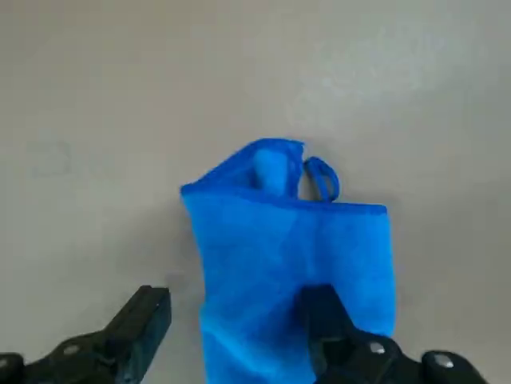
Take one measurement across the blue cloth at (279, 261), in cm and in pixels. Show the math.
True size ≈ 9.2 cm
Edge pixels: (203, 272), (391, 247)
Size in the image = sqrt((391 - 203)^2 + (272 - 247)^2) = 190 px
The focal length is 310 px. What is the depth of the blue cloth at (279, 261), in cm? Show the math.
Depth = focal length * true size / size in the image = 310 * 9.2 / 190 = 15.0 cm
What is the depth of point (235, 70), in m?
0.183
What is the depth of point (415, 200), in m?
0.181
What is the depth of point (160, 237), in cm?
19.6
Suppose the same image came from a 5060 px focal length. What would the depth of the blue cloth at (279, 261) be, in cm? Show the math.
Depth = focal length * true size / size in the image = 5060 * 9.2 / 190 = 245.0 cm
